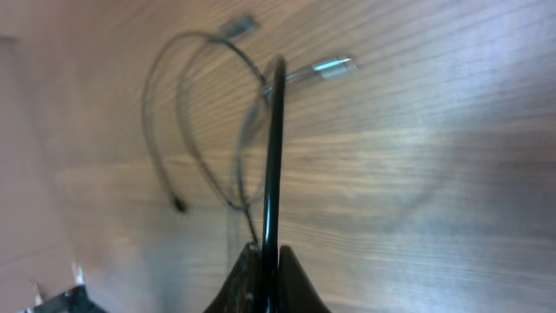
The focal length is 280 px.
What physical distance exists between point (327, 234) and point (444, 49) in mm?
184

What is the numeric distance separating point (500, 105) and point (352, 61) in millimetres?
104

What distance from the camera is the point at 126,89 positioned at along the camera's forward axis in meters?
0.462

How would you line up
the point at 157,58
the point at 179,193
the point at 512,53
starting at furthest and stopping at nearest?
1. the point at 179,193
2. the point at 157,58
3. the point at 512,53

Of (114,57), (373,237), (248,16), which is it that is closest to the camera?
(373,237)

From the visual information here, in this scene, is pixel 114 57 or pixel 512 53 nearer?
pixel 512 53

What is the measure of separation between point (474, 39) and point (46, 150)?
1.079m

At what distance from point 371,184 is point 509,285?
0.112 m

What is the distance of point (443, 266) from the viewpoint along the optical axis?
0.708ft

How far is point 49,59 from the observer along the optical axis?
661 millimetres

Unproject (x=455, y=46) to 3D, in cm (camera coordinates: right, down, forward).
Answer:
(11.7, -7.0, 18.1)

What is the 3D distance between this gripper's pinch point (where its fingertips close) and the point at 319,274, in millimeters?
223

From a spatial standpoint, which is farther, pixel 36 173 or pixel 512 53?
pixel 36 173

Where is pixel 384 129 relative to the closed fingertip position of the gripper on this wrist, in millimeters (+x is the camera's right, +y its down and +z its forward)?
(85, -55, 126)

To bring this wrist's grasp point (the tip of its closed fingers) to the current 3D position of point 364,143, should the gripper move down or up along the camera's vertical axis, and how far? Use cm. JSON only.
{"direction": "up", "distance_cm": 4.5}

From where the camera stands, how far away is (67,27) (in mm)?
559

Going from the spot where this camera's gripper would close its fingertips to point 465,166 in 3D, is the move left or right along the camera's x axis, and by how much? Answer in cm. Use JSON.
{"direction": "right", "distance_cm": 13.1}

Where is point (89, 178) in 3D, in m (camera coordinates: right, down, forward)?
(-0.443, 0.056, 0.669)

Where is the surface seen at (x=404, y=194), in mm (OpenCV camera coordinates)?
(102, 31, 222)

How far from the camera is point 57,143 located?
76.8 centimetres

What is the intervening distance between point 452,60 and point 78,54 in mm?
639

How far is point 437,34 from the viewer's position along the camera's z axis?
186 millimetres

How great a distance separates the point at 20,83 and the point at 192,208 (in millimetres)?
831

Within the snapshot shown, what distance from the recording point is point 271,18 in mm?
262

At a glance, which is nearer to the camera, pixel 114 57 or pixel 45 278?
pixel 114 57

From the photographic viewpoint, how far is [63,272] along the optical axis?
35.50 inches

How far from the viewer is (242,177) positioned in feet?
1.096
